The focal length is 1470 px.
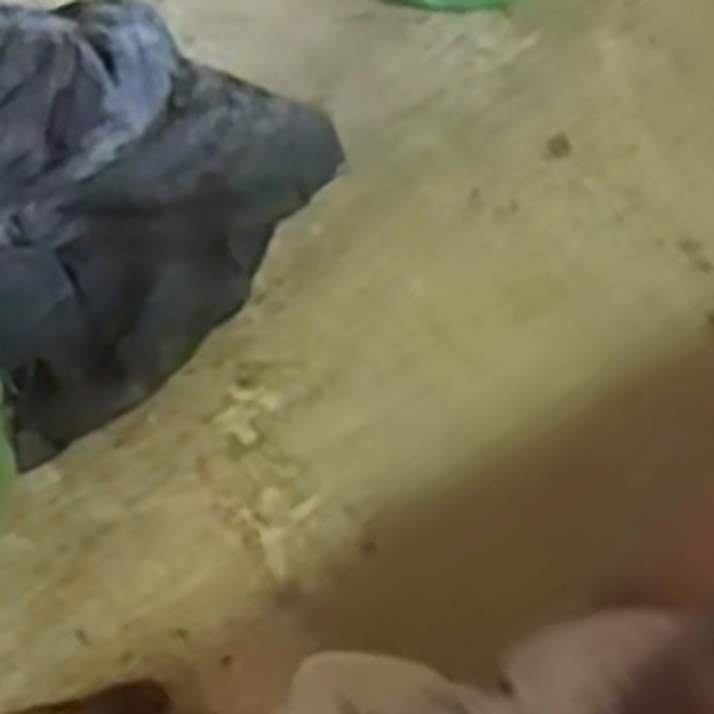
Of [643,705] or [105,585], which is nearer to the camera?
[643,705]

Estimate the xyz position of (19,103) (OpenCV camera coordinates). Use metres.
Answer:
(-0.145, -0.110, 0.621)

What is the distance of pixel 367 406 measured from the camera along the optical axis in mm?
606

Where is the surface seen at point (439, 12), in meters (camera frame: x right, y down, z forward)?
(0.040, -0.167, 0.715)

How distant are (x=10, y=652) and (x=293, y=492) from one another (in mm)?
126

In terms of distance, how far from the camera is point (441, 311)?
63.3 centimetres

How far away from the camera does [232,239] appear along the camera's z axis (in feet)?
2.00

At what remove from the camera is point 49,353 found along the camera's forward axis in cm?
57.6

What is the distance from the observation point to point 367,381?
0.61 metres

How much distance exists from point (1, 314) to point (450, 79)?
248mm

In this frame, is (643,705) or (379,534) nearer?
(643,705)

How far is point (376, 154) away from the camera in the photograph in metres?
0.67

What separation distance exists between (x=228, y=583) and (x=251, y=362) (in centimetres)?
9.6

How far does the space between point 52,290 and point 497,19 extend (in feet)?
0.87

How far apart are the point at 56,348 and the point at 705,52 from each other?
352 mm

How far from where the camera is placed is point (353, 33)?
0.71 meters

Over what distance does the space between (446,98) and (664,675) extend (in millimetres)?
474

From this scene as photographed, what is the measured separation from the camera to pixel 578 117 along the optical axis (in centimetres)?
69.2

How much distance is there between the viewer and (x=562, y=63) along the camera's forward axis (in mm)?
709

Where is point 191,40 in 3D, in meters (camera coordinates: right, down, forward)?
(-0.078, -0.149, 0.682)
